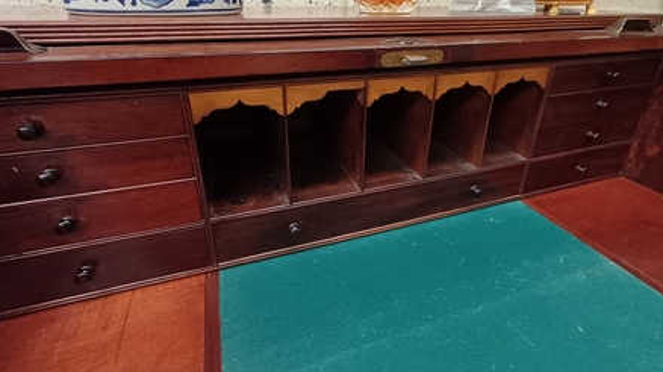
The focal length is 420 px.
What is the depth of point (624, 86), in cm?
76.5
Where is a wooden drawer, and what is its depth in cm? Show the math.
Pixel: (359, 212)
Edge pixels: (217, 242), (519, 179)
Apparent span = sqrt((519 - 217)^2 + (242 - 179)^2) = 309 px
True span: about 48.6 cm
Depth = focal length * true span / apparent span = 420 * 48.6 / 309 = 66.1 cm
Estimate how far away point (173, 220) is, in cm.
55.3
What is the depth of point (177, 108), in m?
0.500
